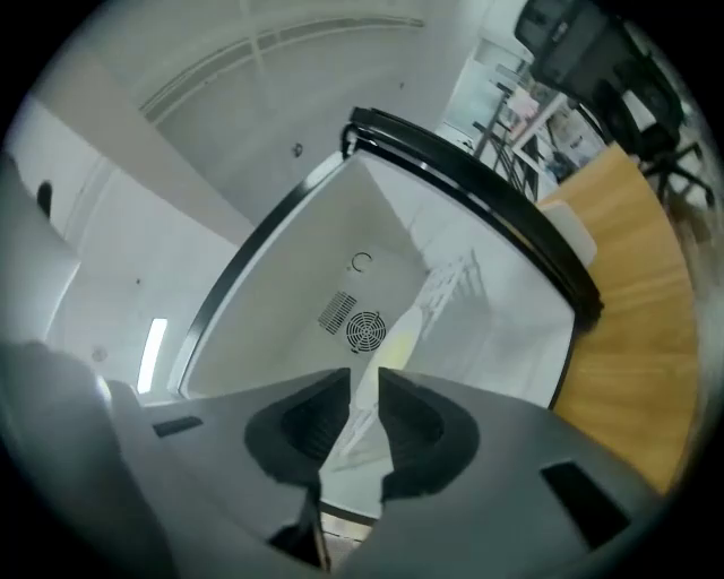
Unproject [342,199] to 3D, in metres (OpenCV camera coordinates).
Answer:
(-0.027, -0.119, 0.217)

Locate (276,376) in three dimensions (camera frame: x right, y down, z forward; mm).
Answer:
(-178, 186, 312)

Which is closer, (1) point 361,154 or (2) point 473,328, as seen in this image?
(1) point 361,154

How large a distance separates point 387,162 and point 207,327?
271 mm

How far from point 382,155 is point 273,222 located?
153mm

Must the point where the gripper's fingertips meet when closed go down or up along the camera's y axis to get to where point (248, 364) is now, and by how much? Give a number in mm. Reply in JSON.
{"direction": "down", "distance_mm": 67}

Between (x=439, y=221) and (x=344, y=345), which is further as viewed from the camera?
(x=344, y=345)

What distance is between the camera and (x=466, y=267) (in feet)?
0.809

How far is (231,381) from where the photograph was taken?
19.4 centimetres

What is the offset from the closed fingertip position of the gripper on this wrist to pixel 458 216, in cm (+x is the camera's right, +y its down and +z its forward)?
(12.2, -13.7, 7.3)

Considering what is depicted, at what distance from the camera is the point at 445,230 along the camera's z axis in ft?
0.697

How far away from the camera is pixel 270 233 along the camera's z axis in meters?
0.158

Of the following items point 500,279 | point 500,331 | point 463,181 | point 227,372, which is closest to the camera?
point 463,181

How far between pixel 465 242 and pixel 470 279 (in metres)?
0.089

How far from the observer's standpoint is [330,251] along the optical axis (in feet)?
0.952

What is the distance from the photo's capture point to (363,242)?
0.363 m

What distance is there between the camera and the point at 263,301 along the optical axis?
0.190 metres

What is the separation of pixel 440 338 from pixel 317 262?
0.285m

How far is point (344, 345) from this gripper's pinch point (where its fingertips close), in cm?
23.1

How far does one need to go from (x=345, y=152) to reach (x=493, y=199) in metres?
0.186

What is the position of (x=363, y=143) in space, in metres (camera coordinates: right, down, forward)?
(0.002, -0.183, 0.178)

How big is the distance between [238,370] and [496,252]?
0.388 metres

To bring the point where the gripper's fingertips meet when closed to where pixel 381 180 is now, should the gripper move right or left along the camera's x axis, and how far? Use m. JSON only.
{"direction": "right", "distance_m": 0.033}

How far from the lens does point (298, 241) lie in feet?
0.634

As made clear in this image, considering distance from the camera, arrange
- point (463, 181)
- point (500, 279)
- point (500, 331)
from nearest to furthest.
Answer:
point (463, 181)
point (500, 279)
point (500, 331)

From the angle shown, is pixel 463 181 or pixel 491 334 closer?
pixel 463 181

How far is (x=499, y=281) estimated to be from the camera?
8.61 inches
